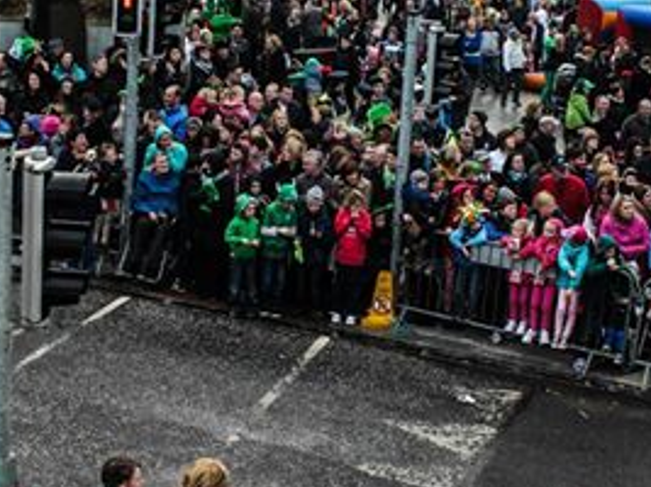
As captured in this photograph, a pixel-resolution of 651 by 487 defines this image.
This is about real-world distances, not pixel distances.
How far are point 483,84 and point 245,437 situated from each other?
20237mm

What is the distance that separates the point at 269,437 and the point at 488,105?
1934 centimetres

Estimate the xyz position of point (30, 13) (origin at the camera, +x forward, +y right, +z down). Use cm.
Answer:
(2301, -395, -308)

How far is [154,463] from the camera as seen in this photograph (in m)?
11.6

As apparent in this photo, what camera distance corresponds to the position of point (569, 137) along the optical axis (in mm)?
22411

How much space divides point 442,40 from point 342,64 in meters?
11.0

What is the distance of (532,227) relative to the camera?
580 inches

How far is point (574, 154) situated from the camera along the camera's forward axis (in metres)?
18.2

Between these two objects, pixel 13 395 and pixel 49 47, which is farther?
pixel 49 47

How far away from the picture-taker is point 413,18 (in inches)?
604

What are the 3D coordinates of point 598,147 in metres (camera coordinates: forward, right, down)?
(19.54, 3.12, -1.10)

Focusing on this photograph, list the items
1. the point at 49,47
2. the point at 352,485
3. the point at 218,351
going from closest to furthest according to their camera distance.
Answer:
the point at 352,485 → the point at 218,351 → the point at 49,47

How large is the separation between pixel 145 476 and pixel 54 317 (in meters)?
3.87

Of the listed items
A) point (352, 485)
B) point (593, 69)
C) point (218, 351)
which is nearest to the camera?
point (352, 485)

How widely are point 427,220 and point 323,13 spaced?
1535cm

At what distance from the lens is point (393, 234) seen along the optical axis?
49.9 ft

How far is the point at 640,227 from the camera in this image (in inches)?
572

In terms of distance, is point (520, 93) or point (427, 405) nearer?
point (427, 405)

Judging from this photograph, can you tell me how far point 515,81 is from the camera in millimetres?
31422

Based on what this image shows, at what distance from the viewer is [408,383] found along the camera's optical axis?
545 inches

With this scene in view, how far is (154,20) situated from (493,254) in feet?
13.2

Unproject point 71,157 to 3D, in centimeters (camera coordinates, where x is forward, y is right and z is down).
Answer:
(1634, -242, -82)

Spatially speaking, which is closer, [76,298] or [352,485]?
[76,298]
